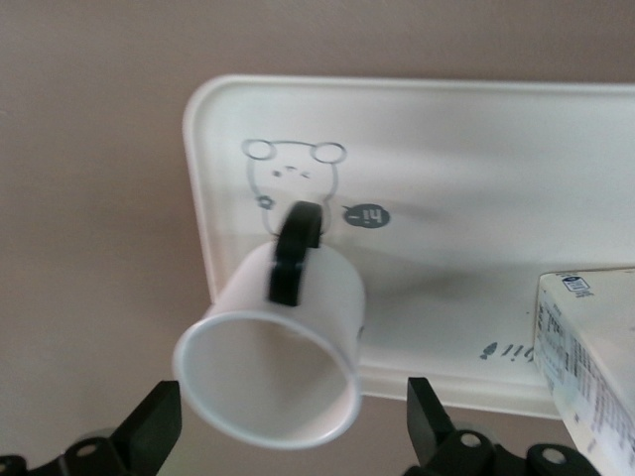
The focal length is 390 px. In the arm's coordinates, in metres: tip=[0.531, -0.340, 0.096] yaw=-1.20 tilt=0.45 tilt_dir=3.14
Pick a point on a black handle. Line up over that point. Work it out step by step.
Black handle: at (299, 237)
Going straight down, the gripper lands at: (331, 260)
Error right in the picture: about -0.007 m
Error up in the picture: about 0.049 m
Picture right, in the arm's axes = (cos(yaw), sin(yaw)) = (cos(-1.20), sin(-1.20)) = (0.362, -0.932)
Picture up, in the arm's axes = (-sin(yaw), cos(yaw)) = (0.932, 0.362)
Move = error right * picture right + error up * picture up = -0.007 * (0.362, -0.932) + 0.049 * (0.932, 0.362) = (0.043, 0.024) m
New position = tip + move = (0.531, -0.340) + (0.043, 0.024) = (0.574, -0.316) m
Length of the move = sqrt(0.043^2 + 0.024^2) = 0.049 m
Lined up before the move (within 0.02 m)? 0.049 >= 0.02, so no
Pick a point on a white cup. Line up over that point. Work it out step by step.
White cup: at (265, 369)
Going straight down, the gripper lands at: (331, 260)
Error right in the picture: about -0.036 m
Error up in the picture: about -0.053 m
Picture right, in the arm's axes = (cos(yaw), sin(yaw)) = (cos(-1.20), sin(-1.20)) = (0.362, -0.932)
Picture up, in the arm's axes = (-sin(yaw), cos(yaw)) = (0.932, 0.362)
Move = error right * picture right + error up * picture up = -0.036 * (0.362, -0.932) + (-0.053) * (0.932, 0.362) = (-0.062, 0.014) m
New position = tip + move = (0.531, -0.340) + (-0.062, 0.014) = (0.469, -0.326) m
Length of the move = sqrt((-0.062)^2 + 0.014^2) = 0.064 m
Lined up before the move (within 0.02 m)? 0.064 >= 0.02, so no
